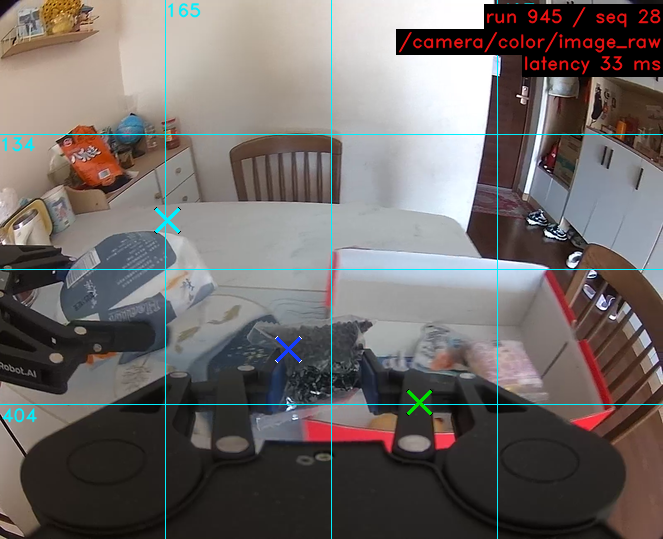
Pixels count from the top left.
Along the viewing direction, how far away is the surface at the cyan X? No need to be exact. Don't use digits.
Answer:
twenty-six inches
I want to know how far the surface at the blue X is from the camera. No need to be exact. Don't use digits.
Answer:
five inches
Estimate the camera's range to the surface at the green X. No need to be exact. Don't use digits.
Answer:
three inches
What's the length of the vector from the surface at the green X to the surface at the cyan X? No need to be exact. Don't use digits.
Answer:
twenty-nine inches
